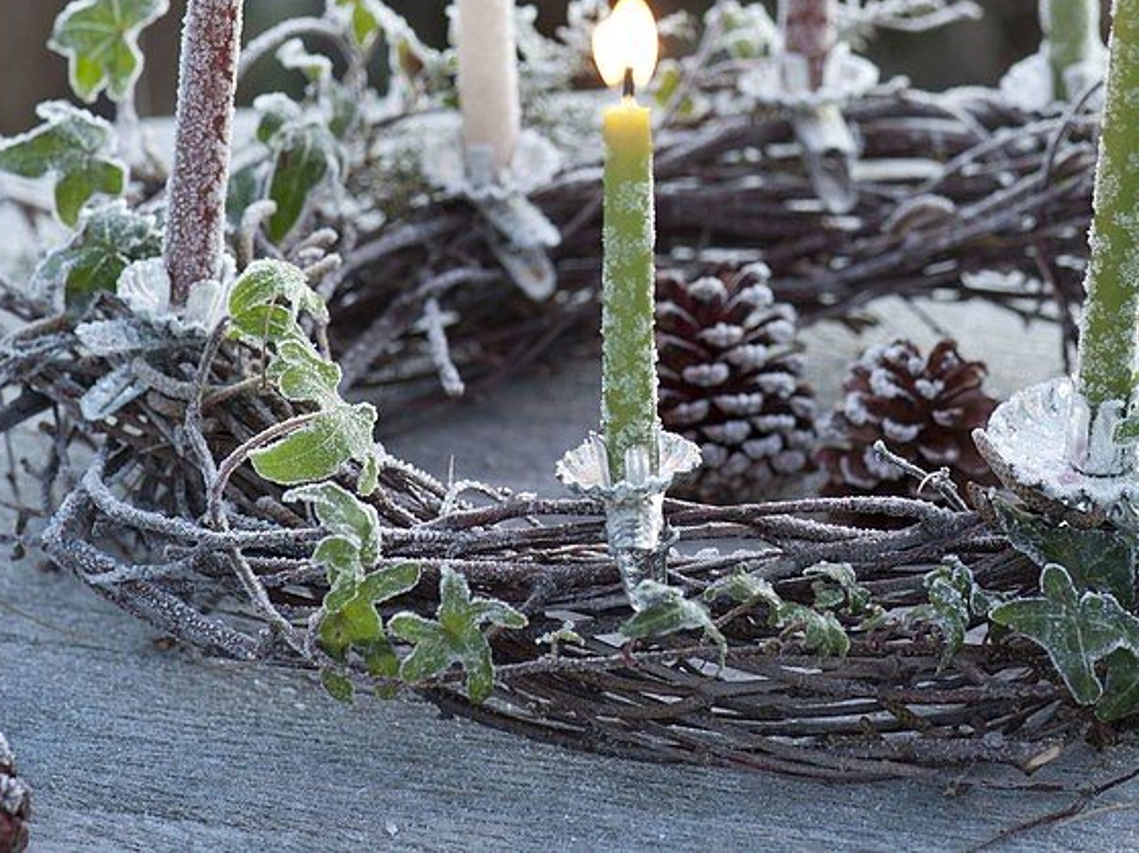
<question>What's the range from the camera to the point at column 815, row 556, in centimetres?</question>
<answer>74.6</answer>
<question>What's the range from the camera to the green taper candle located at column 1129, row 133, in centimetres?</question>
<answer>73.2</answer>
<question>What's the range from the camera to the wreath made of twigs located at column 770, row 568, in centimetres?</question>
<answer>74.8</answer>
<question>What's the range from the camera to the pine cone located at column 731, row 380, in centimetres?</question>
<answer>88.4</answer>
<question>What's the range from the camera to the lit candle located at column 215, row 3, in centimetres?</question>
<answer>76.9</answer>
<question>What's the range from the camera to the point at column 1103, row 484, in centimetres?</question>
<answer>73.7</answer>
